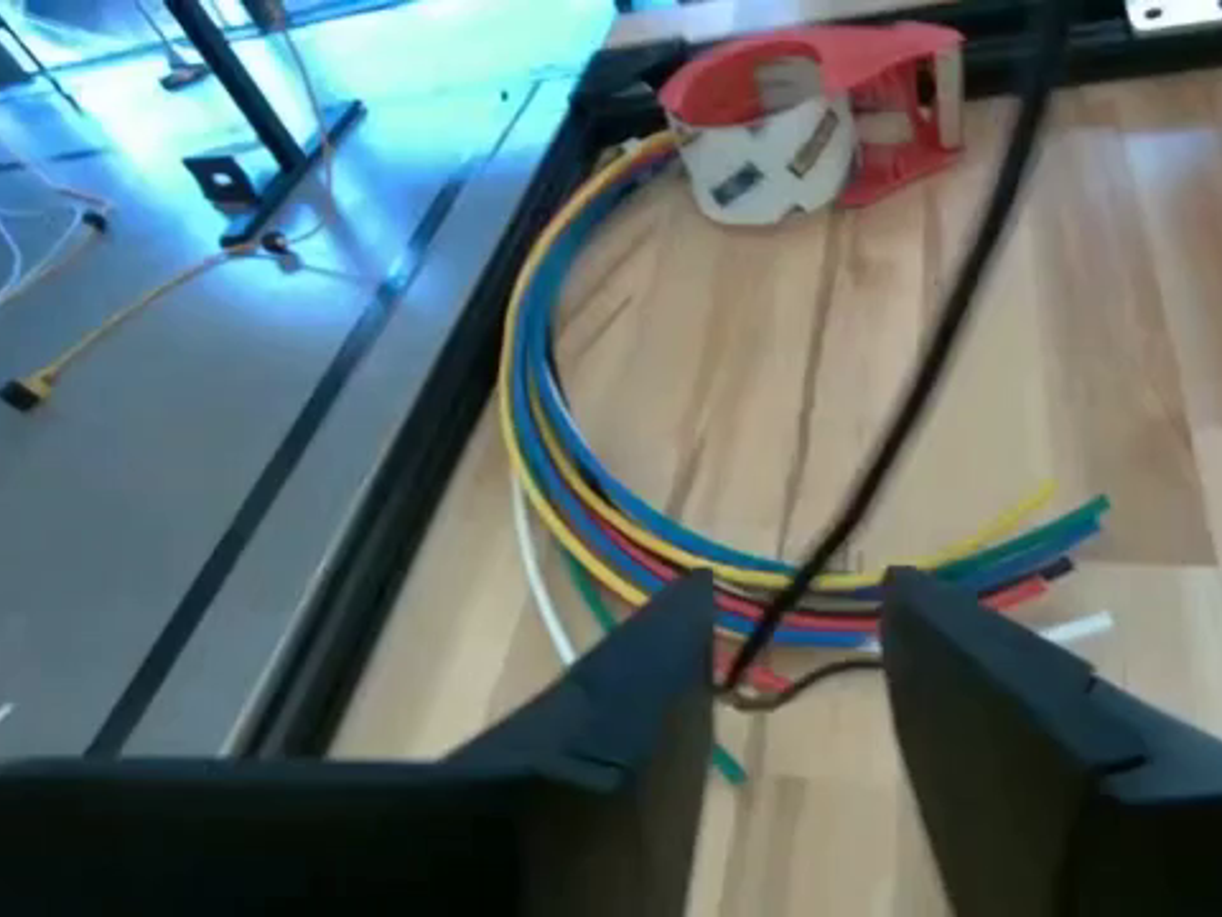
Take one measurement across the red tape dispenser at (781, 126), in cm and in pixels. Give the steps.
Real span: about 12.9 cm
Edges: (682, 145), (962, 92)
Span in pixels = sqrt((962 - 682)^2 + (145 - 92)^2) = 285 px
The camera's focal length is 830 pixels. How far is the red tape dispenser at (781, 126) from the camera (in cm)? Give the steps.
Distance = focal length * real span / span in pixels = 830 * 12.9 / 285 = 37.6 cm
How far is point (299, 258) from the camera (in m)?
2.248
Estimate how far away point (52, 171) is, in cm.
312.6
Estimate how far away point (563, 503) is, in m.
0.302
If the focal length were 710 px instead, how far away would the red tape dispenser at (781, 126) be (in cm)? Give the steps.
Distance = focal length * real span / span in pixels = 710 * 12.9 / 285 = 32.1 cm
